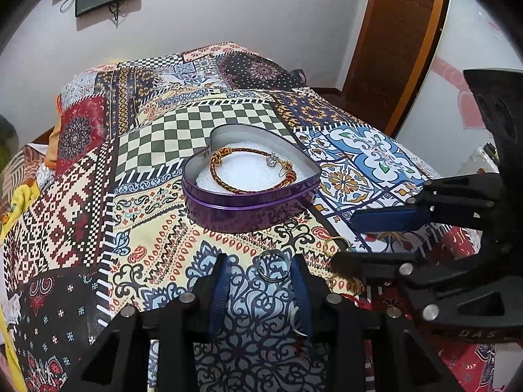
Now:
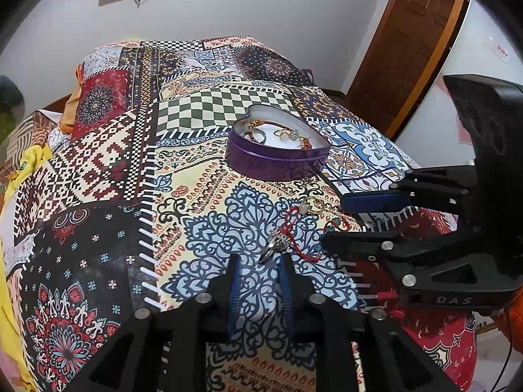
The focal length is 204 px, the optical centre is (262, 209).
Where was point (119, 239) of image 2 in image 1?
[80, 316]
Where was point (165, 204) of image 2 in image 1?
[121, 273]
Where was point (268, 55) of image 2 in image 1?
[252, 60]
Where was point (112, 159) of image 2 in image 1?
[74, 214]
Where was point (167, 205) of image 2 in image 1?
[123, 274]
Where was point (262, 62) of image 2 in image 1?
[246, 67]
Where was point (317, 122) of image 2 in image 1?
[307, 132]
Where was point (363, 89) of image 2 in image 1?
[358, 83]
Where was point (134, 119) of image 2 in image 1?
[95, 160]
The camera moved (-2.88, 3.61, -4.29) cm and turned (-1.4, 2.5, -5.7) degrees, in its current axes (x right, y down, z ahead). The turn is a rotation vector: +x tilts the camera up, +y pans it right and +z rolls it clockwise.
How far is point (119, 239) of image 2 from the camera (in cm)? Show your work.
In image 1: (80, 316)
Lens distortion: too large to triangulate
Estimated depth ≈ 11.8 cm
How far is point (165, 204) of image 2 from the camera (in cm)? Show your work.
In image 1: (121, 273)
Lens distortion: too large to triangulate
Estimated depth ≈ 15.2 cm
